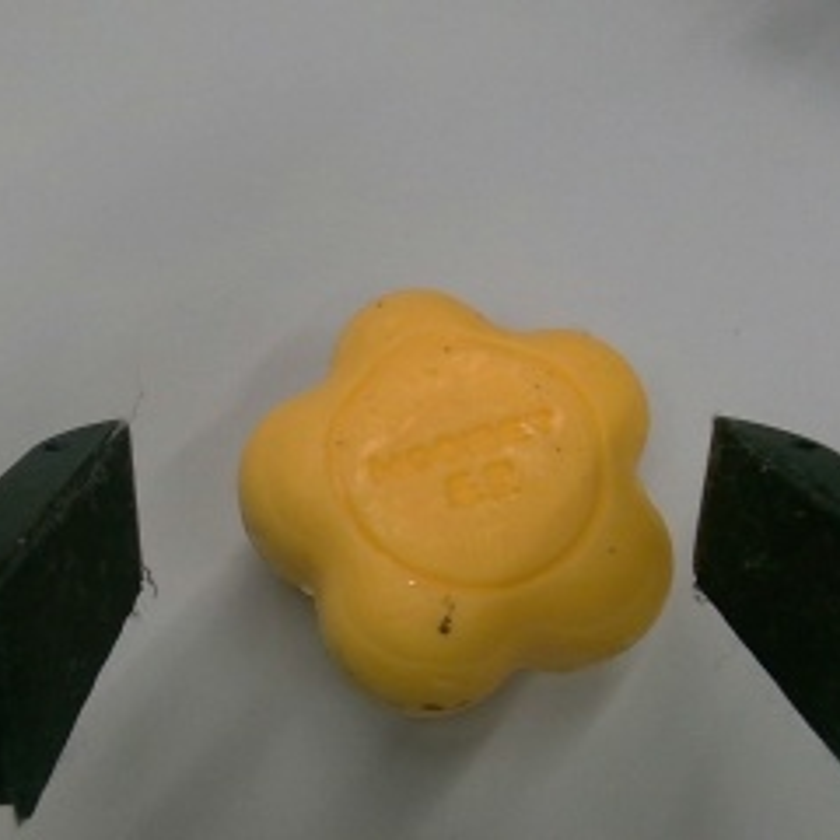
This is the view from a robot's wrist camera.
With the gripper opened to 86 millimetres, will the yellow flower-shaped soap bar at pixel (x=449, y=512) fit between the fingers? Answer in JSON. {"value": true}
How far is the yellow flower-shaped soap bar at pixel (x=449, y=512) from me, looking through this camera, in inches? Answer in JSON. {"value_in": 4.1}
